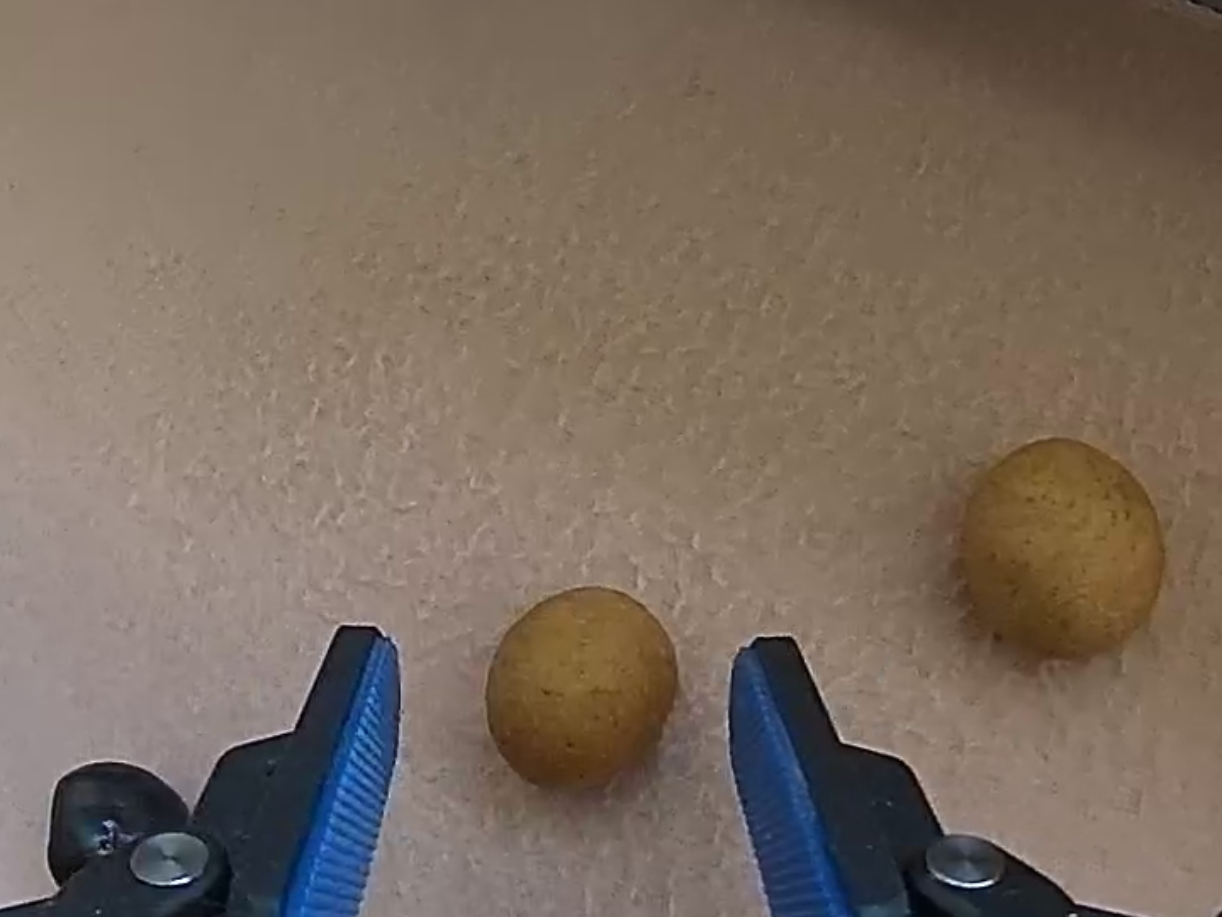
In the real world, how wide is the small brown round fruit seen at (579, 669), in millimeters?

24 millimeters.

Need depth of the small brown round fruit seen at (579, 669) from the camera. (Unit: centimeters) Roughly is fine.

13 centimeters.

